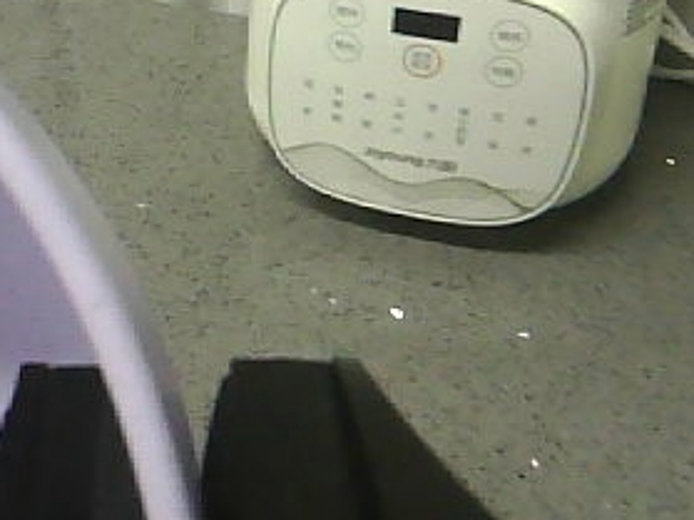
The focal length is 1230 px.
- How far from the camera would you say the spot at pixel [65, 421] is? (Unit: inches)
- 4.0 inches.
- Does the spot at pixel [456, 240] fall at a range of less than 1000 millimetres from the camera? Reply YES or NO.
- YES.
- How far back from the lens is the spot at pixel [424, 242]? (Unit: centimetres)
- 64.4 centimetres.
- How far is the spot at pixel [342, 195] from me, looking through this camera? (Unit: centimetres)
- 62.9 centimetres.
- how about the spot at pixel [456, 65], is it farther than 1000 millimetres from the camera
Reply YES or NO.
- NO.
